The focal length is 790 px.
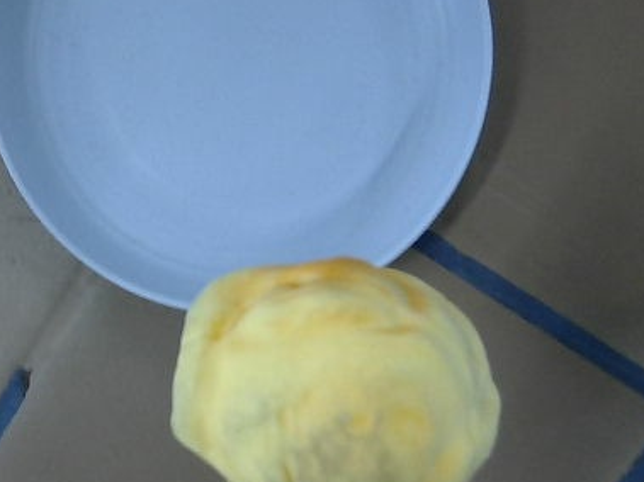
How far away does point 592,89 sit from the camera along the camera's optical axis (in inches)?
13.19

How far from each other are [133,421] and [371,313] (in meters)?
0.223

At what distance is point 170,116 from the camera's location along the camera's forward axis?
33.3 cm

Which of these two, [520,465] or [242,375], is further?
[520,465]

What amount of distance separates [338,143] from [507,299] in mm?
98

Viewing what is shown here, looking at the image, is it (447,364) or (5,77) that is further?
(5,77)

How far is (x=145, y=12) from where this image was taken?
0.329m

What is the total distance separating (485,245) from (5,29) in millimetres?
215

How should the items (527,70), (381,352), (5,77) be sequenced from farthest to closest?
(527,70), (5,77), (381,352)

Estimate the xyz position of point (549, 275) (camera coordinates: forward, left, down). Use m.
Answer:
(0.341, -0.096, 0.015)

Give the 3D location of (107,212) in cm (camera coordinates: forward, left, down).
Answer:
(33.0, 9.1, -1.2)

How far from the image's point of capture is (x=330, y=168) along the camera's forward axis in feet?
1.099

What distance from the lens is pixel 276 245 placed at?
0.337 m

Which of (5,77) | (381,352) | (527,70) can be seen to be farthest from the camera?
(527,70)

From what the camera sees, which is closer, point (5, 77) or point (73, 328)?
point (5, 77)

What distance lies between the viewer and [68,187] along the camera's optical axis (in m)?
0.326

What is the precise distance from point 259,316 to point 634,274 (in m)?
0.234

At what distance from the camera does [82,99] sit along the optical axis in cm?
33.0

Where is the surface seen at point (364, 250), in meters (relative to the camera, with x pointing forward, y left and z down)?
(0.322, -0.017, 0.004)

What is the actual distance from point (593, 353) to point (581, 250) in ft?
0.147

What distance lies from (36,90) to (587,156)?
9.06 inches

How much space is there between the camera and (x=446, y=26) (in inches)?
12.69

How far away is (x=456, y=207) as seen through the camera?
13.33 inches
